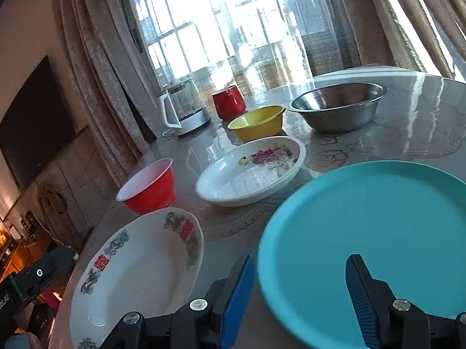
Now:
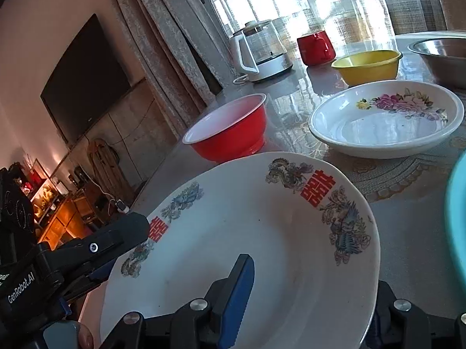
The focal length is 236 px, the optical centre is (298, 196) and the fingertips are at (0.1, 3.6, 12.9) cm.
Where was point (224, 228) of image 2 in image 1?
[141, 260]
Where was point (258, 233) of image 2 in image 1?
[159, 262]
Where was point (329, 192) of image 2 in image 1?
[190, 232]
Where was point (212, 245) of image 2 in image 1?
[135, 272]
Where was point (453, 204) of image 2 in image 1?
[266, 238]
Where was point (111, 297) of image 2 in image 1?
[74, 313]
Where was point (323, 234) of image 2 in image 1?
[185, 258]
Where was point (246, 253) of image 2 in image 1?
[153, 275]
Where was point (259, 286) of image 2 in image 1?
[156, 303]
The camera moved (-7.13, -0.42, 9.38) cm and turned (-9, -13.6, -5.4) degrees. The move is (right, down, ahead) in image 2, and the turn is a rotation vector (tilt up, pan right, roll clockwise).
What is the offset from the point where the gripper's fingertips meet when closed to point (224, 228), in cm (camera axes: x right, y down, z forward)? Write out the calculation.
Match in image 1: (141, 260)
Lens distortion: too large to triangulate
Estimated depth ~ 18.1 cm
Right of the camera ~ -5.9 cm
Down from the camera ~ 2.6 cm
From the fingertips = (right, down, depth) - fingertips = (-5.9, 2.6, 18.1) - (0.1, 3.6, 12.9) = (-6.0, -1.0, 5.2) cm
Between the fingers? no
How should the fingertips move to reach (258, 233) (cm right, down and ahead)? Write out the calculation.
Match in image 1: (159, 262)
Lens distortion: too large to triangulate
Estimated depth ~ 16.6 cm
Right of the camera = (x - centre x) * depth / focal length = (258 - 298) * 16.6 / 236 = -2.8 cm
Down from the camera = (y - centre y) * depth / focal length = (233 - 196) * 16.6 / 236 = 2.6 cm
From the fingertips = (right, down, depth) - fingertips = (-2.8, 2.6, 16.6) - (0.1, 3.6, 12.9) = (-2.9, -1.0, 3.7) cm
Between the fingers? no
